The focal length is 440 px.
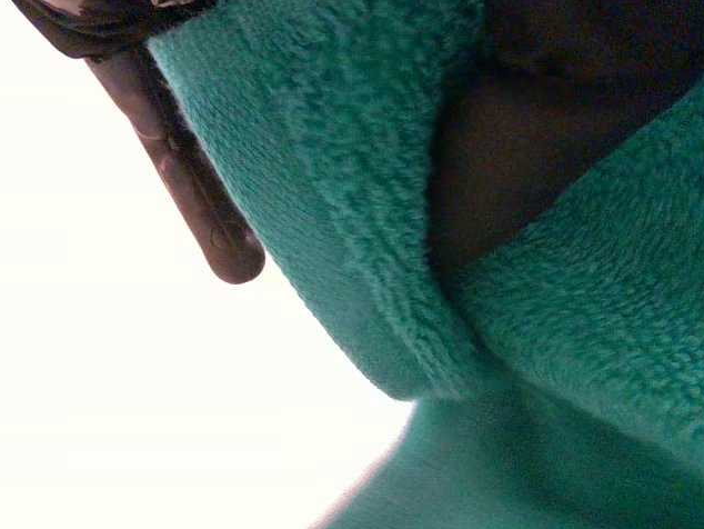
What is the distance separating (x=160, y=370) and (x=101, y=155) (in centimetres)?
25.0

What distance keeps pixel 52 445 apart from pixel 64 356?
0.304 feet

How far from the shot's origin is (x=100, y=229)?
1.564ft

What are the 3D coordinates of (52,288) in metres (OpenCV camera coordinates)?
(-0.316, 0.025, 0.456)

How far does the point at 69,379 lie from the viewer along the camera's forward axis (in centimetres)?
46.0

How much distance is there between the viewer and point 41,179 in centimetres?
45.5

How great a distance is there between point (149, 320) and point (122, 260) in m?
0.07

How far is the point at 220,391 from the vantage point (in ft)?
1.45

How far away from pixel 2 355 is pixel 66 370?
5.8 cm

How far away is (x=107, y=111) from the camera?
48.3 cm

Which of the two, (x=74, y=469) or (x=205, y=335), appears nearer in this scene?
(x=74, y=469)

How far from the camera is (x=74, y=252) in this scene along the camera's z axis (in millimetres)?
466

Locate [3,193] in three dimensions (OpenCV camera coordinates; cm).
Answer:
(-35.5, -7.2, 44.2)

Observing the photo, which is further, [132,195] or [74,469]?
[132,195]

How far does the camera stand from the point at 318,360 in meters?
0.40

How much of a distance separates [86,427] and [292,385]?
0.27m

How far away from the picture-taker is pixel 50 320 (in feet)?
1.49

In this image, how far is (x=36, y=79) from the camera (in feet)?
1.50

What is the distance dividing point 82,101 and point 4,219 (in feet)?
0.49

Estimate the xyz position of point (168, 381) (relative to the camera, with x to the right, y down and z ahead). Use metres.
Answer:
(-0.212, 0.135, 0.501)
